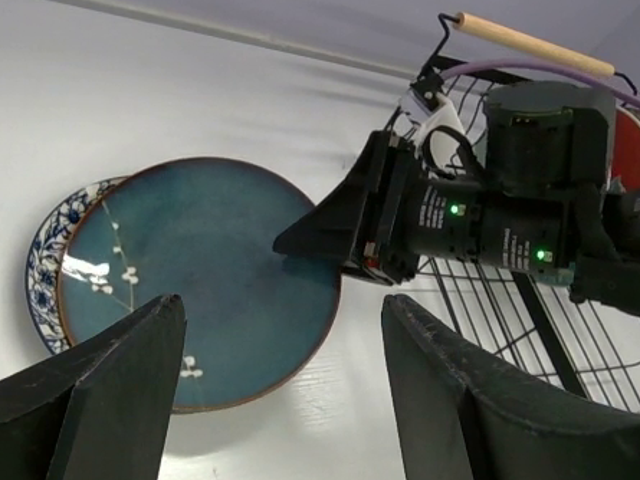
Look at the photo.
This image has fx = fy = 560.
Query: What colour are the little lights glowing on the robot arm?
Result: The little lights are green.
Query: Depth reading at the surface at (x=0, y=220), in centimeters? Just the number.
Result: 42.2
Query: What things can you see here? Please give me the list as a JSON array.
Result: ["teal plate with pale flowers", "blue-and-white patterned plate", "black robotic gripper and arm", "black wire rack with wooden handle", "grey object in the rack", "red object in the rack", "purple cable", "dark gripper fingers", "white surface"]
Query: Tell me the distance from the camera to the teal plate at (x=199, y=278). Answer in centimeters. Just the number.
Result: 44.0
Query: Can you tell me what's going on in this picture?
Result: A black robotic gripper is holding or touching the edge of a teal plate decorated with small pale flowers, which overlaps a blue-and-white patterned plate on a white surface. On the right is a black wire rack with a wooden handle and a few items in it. Two dark gripper fingers from the camera's own side show at the bottom of the view.
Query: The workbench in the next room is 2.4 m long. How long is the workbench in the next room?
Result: The workbench in the next room is 2.4 m long.
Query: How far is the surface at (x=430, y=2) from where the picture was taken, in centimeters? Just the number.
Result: 77.8
